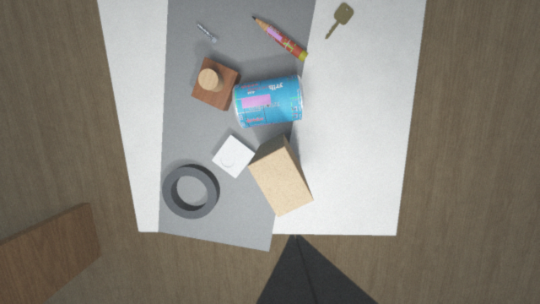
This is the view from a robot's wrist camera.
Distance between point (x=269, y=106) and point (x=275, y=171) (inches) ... 4.4 inches
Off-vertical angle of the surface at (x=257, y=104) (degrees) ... 87°
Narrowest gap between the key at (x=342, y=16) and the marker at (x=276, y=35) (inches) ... 1.5 inches
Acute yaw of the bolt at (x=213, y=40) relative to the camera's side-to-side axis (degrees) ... 42°
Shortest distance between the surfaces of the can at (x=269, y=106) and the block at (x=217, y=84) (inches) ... 0.2 inches
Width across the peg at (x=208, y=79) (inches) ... 1.2 inches
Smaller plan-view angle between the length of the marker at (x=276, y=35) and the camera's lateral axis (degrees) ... 36°
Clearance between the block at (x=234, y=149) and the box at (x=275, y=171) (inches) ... 0.5 inches
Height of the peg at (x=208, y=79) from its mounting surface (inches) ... 1.4 inches
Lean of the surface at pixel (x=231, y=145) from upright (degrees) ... 90°
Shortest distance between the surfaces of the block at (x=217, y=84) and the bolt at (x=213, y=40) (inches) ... 1.0 inches
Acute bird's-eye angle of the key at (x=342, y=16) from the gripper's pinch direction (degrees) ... 51°
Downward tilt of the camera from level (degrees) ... 78°
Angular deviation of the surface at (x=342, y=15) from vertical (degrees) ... 90°
